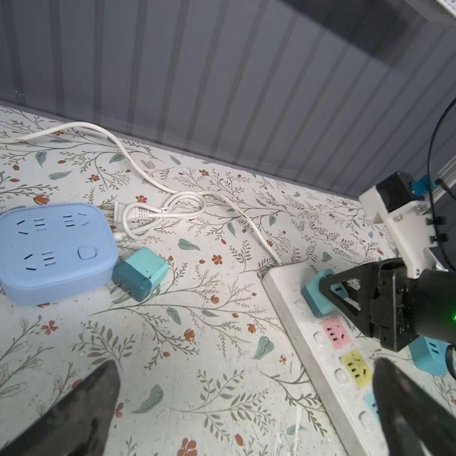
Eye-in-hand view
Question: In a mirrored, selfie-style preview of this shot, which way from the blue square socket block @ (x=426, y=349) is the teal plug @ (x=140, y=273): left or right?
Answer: right

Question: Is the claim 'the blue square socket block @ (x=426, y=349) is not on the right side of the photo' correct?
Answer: no

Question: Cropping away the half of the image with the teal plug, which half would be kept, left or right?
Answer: right

